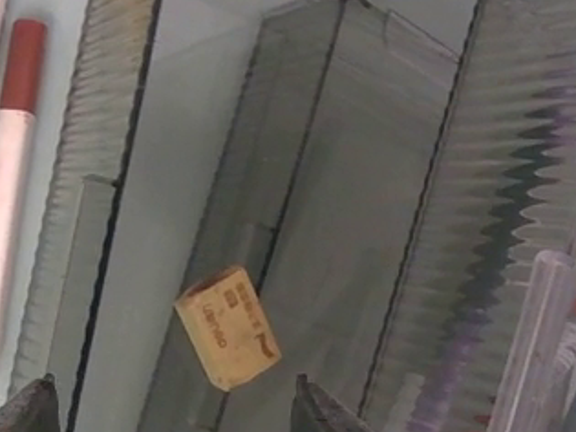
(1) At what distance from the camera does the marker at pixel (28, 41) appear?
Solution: roughly 26.0 cm
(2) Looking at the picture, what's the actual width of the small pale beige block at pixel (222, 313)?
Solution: roughly 2.3 cm
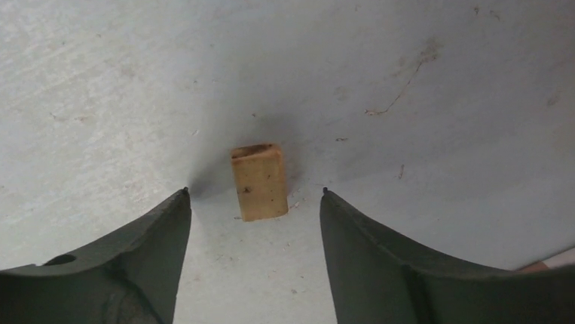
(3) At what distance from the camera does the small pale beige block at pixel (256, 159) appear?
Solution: roughly 13.8 cm
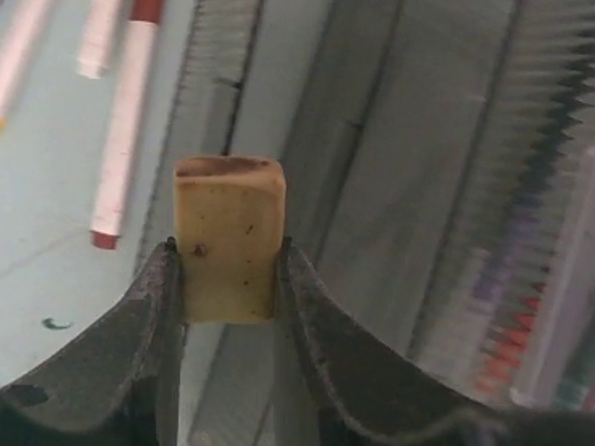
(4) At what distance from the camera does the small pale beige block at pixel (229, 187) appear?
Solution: roughly 13.6 cm
